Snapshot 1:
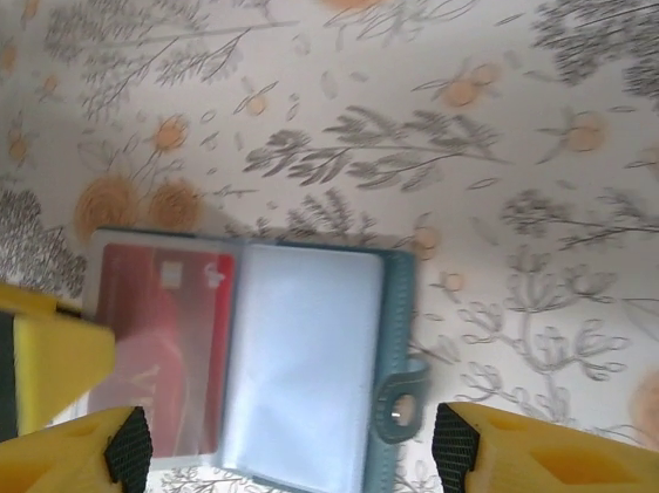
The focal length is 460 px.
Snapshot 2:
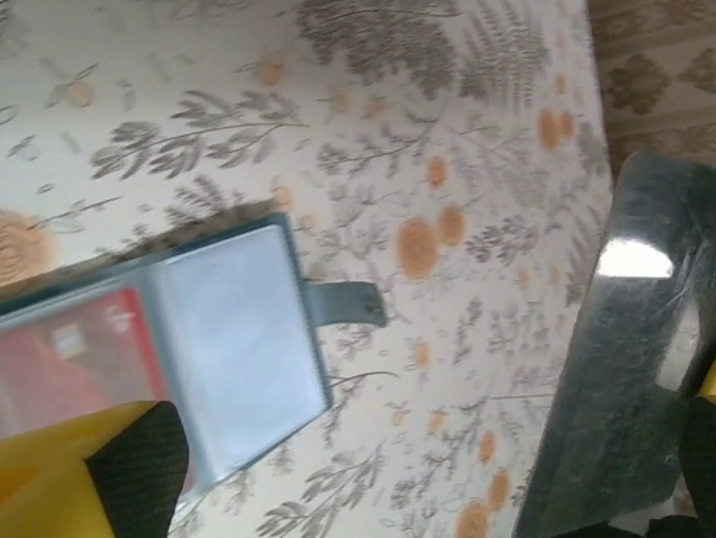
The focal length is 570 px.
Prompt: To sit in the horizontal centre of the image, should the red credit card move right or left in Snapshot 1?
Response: Right

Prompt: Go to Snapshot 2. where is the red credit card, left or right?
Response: Left

